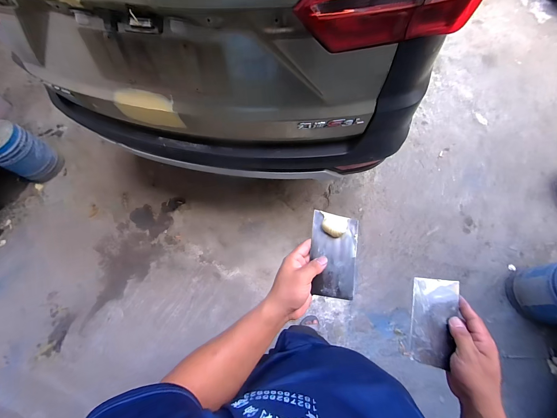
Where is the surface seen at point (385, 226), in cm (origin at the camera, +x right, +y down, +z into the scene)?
(64.5, 10.5, 153.0)

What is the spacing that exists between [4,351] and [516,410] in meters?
2.462

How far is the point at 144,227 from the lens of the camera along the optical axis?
161.8cm

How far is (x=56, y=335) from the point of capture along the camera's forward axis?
127.5 centimetres

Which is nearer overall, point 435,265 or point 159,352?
point 159,352

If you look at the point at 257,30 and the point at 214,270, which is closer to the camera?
the point at 257,30

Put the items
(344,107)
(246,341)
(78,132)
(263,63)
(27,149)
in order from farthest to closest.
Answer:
(78,132) > (27,149) > (263,63) > (344,107) > (246,341)

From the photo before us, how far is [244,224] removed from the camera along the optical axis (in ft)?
5.227

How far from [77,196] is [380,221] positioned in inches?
80.76

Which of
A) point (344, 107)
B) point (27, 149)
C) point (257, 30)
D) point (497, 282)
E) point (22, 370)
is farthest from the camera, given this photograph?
point (27, 149)

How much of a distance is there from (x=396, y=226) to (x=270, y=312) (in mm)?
1363

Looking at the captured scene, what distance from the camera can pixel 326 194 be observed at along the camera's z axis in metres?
1.623

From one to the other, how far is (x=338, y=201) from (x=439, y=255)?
2.117ft

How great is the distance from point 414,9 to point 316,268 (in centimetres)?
56.3

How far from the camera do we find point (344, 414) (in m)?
0.264

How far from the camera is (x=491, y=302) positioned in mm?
1384

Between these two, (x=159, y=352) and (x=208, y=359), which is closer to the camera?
(x=208, y=359)

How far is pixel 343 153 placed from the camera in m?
0.919

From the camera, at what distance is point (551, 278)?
3.746 ft

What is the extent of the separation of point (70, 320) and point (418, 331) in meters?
1.632

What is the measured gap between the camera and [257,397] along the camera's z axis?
252 mm

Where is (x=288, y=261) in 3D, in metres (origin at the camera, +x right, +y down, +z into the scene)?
(0.016, 0.083, 0.400)

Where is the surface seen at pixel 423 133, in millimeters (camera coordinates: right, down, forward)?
(1015, -526, 1782)
